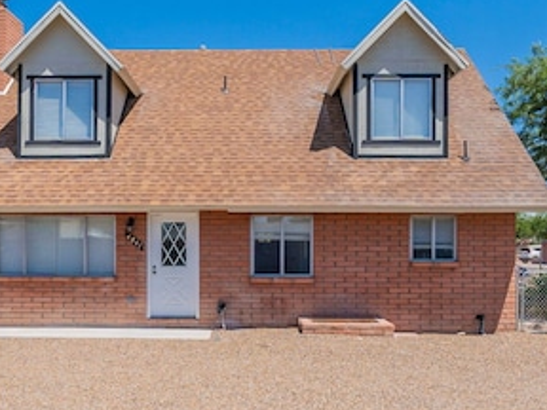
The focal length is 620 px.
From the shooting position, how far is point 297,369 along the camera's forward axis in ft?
29.7

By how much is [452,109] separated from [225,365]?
8930 mm

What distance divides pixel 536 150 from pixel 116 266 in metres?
11.3

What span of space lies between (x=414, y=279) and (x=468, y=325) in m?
1.44

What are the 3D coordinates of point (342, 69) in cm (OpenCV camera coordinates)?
(148, -294, 1380)

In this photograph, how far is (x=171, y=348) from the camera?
10599mm

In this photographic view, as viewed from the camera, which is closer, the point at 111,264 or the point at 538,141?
the point at 111,264

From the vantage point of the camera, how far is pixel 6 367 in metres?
8.95

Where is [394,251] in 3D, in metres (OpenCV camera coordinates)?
(2.46, 0.97, 12.87)

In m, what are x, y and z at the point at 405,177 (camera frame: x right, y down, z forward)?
(2.70, -0.55, 13.02)

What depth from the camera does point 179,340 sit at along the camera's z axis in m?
11.3

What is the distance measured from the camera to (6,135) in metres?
13.9

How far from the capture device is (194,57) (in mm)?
17041

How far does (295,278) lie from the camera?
1276cm

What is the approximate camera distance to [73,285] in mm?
12613

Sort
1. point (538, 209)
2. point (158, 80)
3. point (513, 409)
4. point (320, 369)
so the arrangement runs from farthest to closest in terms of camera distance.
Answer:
point (158, 80), point (538, 209), point (320, 369), point (513, 409)

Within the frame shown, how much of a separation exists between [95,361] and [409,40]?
9158mm

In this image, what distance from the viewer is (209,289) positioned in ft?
41.7

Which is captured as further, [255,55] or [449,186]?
[255,55]

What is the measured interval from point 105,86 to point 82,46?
1.00 meters

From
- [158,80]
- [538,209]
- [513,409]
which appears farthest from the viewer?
[158,80]

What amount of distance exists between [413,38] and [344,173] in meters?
3.25

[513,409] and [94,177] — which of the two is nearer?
[513,409]
